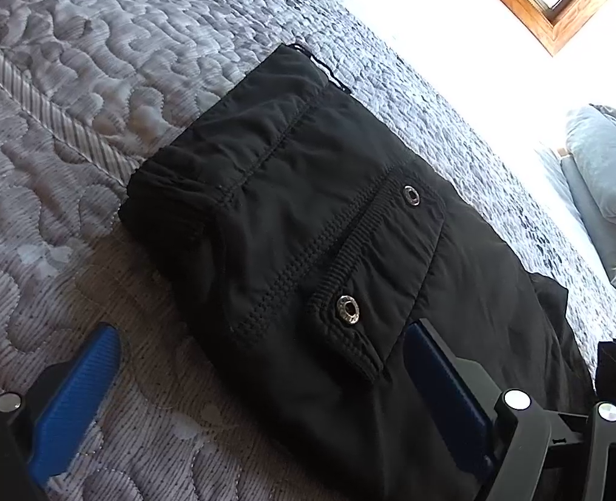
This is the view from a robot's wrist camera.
Which of point (233, 200) and point (370, 22) is at the greater distance from the camera? -> point (370, 22)
What's the z-distance of point (429, 185) from the camera in cm? Roughly is fine. -> 21
Roughly how far is point (105, 447) from point (370, 22) in the actual scene in cm? Roughly is fine. -> 80
From where the camera is, is point (182, 53) the more distant one compared to point (213, 472)? (Y/N) -> Y
Need depth of point (382, 359) from the camera. Use cm. Roughly is fine. -> 14
How far is point (105, 447) from me, looking through this camera in cm? Roughly is fine. -> 10
